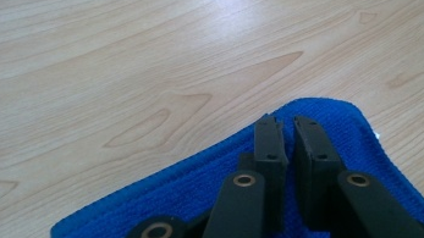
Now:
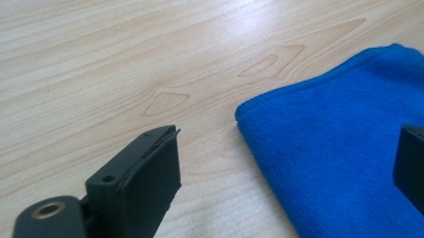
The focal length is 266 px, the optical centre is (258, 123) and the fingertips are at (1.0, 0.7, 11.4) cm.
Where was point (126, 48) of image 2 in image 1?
out of view
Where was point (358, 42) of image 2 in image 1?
[288, 86]
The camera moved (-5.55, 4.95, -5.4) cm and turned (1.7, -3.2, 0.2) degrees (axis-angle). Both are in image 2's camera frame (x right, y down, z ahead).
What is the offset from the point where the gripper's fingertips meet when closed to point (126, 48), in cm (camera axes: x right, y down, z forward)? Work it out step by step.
Match in image 1: out of view, so can't triangulate
Depth ≈ 19.5 cm
Right of the camera = (x − centre x) × depth ÷ focal length = (126 − 258) × 19.5 ÷ 266 = -9.7 cm
Down from the camera = (y − centre y) × depth ÷ focal length = (48 − 123) × 19.5 ÷ 266 = -5.5 cm
From the fingertips = (right, down, depth) − fingertips = (-9.7, -5.5, 19.5) − (1.0, 0.7, 11.4) = (-10.7, -6.2, 8.1) cm
Would closing now pinch that exact spot? no
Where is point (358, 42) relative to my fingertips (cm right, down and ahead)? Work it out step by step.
Match in image 1: (288, 86)
Lens distortion: small
With the camera's turn undone = (288, 86) rotated by (-1.7, 3.2, -0.2) degrees = (303, 94)
Parallax in x = 303 − 358 = -55 px
Pixels from centre = 303 − 258 = 45 px
Depth = (focal length × move right − pixels from centre × move ahead) ÷ parallax = (266 × (-5.55) − 45 × (-5.4)) ÷ (-55) = (-1476.3 − (-243)) ÷ (-55) = -1233.3 ÷ (-55) = 22.4 cm
Right of the camera = (x − centre x) × depth ÷ focal length = (358 − 258) × 22.4 ÷ 266 = 8.4 cm
Down from the camera = (y − centre y) × depth ÷ focal length = (42 − 123) × 22.4 ÷ 266 = -6.8 cm
From the fingertips = (right, down, depth) − fingertips = (8.4, -6.8, 22.4) − (1.0, 0.7, 11.4) = (7.4, -7.5, 11.0) cm
Would closing now pinch that exact spot? no
